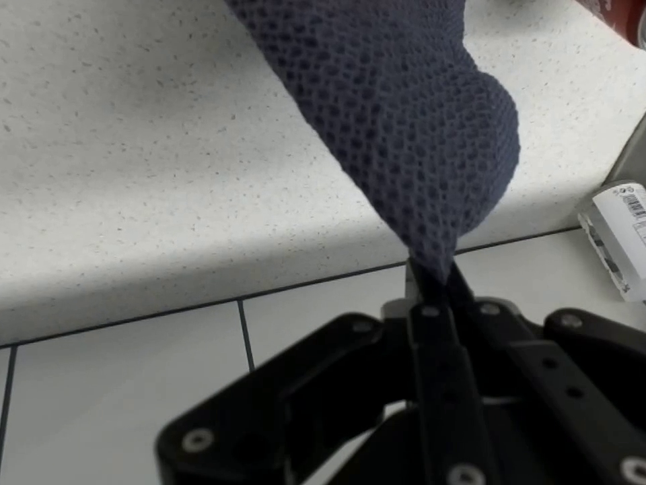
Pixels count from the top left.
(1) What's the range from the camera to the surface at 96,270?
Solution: ~414 mm
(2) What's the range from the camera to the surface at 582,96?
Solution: ~401 mm
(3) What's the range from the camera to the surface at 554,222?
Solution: ~539 mm
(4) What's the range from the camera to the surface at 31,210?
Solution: ~352 mm
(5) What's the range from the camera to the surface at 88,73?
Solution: ~288 mm
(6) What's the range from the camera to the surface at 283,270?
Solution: ~479 mm
